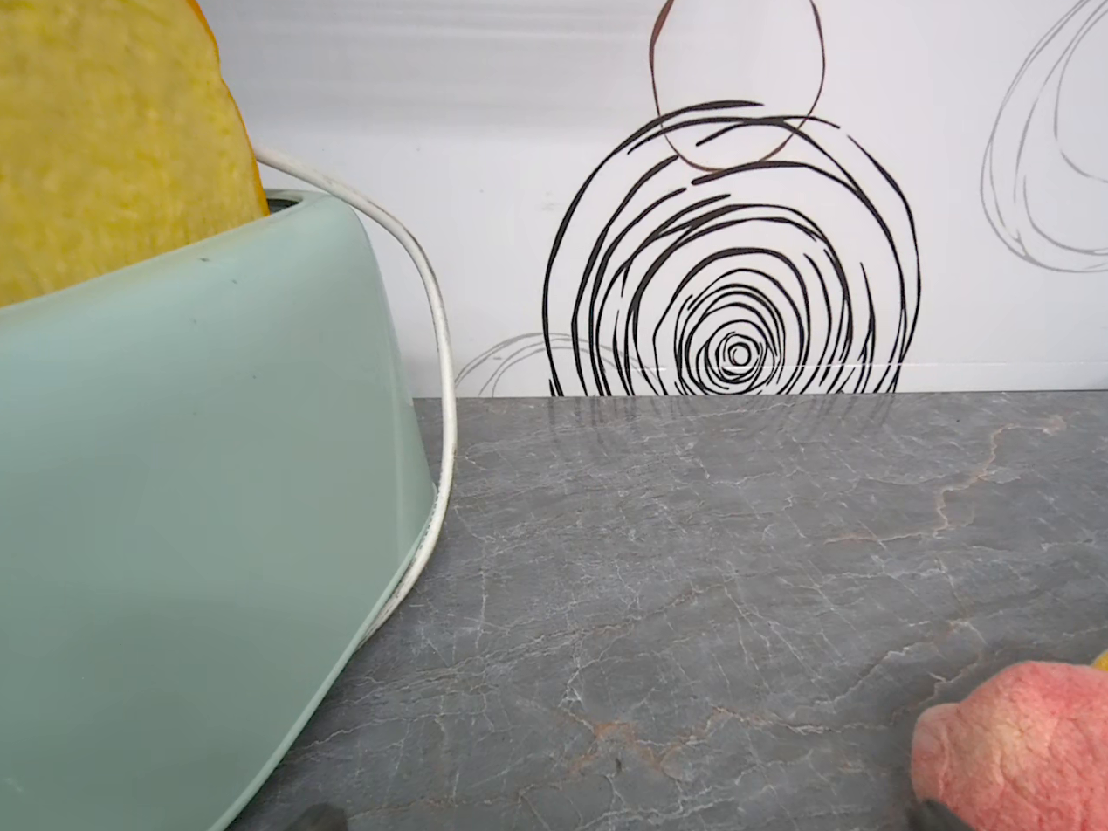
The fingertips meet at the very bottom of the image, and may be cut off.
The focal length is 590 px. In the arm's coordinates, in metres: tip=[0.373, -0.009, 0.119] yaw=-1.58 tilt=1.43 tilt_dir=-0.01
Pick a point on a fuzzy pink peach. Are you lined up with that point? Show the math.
Fuzzy pink peach: pixel (1059, 783)
Spot straight below the gripper: below the image
Offset right in the image ≈ 0.120 m
Offset up in the image ≈ 0.039 m
Image right, in the arm's axes = (cos(yaw), sin(yaw)) = (cos(-1.58), sin(-1.58)) = (-0.009, -1.000)
Image up, in the arm's axes = (-sin(yaw), cos(yaw)) = (1.000, -0.009)
Move = offset right × image right + offset up × image up = 0.120 × (-0.009, -1.000) + 0.039 × (1.000, -0.009) = (0.038, -0.120) m
Target = tip + move = (0.373, -0.009) + (0.038, -0.120) = (0.411, -0.129) m
Length of the move = √(0.038² + (-0.120)²) = 0.126 m
Lined up (within 0.02 m)? 0.126 ≥ 0.02, so no
